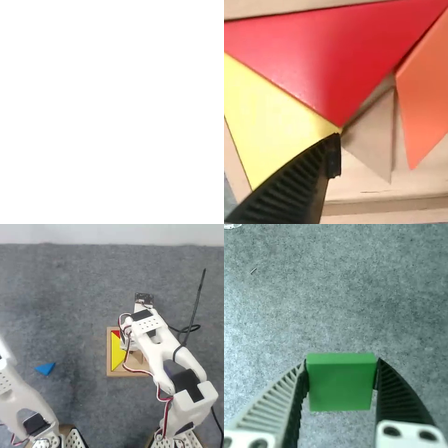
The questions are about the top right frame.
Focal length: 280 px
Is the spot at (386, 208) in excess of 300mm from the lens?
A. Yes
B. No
B
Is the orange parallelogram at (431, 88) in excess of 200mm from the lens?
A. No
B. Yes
A
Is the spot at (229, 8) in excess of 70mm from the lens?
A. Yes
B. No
A
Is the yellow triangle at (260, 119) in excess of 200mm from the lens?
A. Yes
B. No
B
